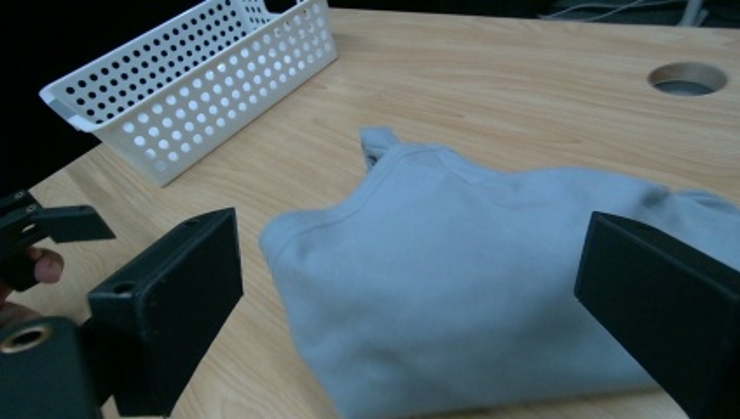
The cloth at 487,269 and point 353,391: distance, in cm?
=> Approximately 8.1 cm.
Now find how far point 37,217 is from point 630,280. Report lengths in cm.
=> Approximately 28.8 cm.
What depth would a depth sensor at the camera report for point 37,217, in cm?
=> Approximately 22.2 cm.
